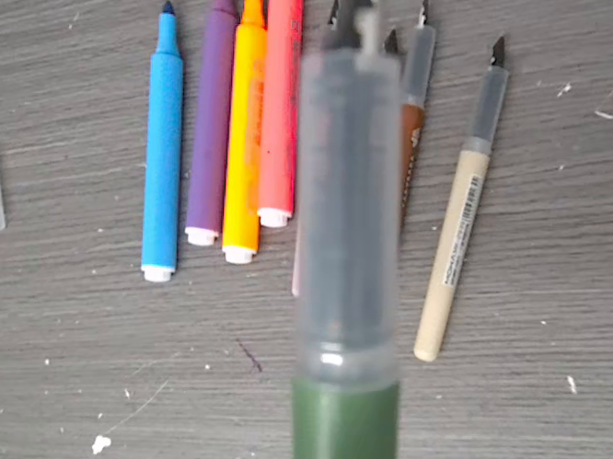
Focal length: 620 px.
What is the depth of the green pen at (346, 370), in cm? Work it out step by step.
Physical span ≈ 1.0 cm
Endpoints: (297, 370), (397, 371)
Span in pixels = sqrt((397 - 297)^2 + (371 - 370)^2) = 100 px
Depth = focal length * physical span / span in pixels = 620 * 1.0 / 100 = 6.2 cm
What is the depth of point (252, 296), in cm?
27.9
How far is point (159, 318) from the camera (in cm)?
29.3
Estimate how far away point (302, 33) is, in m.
0.273
